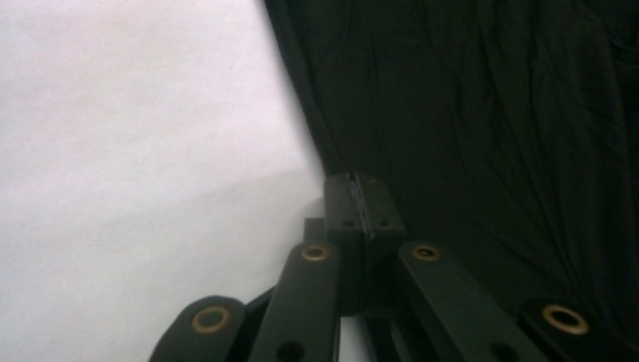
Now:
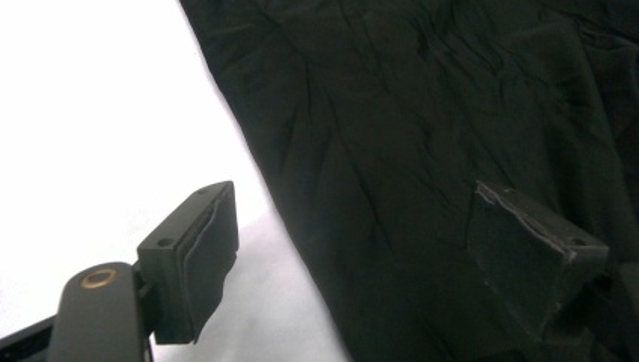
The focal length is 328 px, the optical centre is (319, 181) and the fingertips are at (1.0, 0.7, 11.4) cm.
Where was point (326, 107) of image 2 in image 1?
[366, 41]
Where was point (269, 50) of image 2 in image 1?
out of view
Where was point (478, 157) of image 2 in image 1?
[501, 136]
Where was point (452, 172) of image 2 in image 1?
[476, 143]
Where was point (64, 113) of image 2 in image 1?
out of view
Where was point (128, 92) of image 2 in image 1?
out of view
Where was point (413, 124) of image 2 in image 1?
[448, 84]
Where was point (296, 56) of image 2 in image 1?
out of view
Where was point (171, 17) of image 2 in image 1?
out of view
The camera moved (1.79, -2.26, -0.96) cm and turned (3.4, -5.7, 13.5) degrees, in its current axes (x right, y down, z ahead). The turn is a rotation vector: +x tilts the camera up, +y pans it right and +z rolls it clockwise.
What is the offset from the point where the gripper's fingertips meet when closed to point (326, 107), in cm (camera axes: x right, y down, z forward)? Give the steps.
Same point in image 1: (366, 41)
Lens distortion: small
Without the rotation = (366, 41) rotated by (-3.4, 5.7, -13.5) degrees = (366, 51)
Shift in y = 51 - 107 = -56 px
Pixels from centre = 51 - 181 = -130 px
Depth = (focal length * move down - pixels from centre * move ahead) / shift = (328 * (-2.26) - (-130) * (-0.96)) / (-56) = (-741.28 - 124.8) / (-56) = -866.08 / (-56) = 15.5 cm
Right of the camera = (x - centre x) * depth / focal length = (326 - 319) * 15.5 / 328 = 0.3 cm
Down from the camera = (y - centre y) * depth / focal length = (107 - 181) * 15.5 / 328 = -3.5 cm
From the fingertips = (right, down, depth) - fingertips = (0.3, -3.5, 15.5) - (1.0, 0.7, 11.4) = (-0.7, -4.2, 4.1) cm
Is that point where the fingertips would close? no
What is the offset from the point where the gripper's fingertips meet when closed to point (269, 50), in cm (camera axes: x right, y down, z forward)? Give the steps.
Same point in image 1: out of view, so can't triangulate
Estimated depth ≈ 15.7 cm
Right of the camera = (x - centre x) * depth / focal length = (269 - 319) * 15.7 / 328 = -2.4 cm
Down from the camera = (y - centre y) * depth / focal length = (50 - 181) * 15.7 / 328 = -6.3 cm
From the fingertips = (right, down, depth) - fingertips = (-2.4, -6.3, 15.7) - (1.0, 0.7, 11.4) = (-3.4, -7.0, 4.3) cm
Is that point where the fingertips would close? no
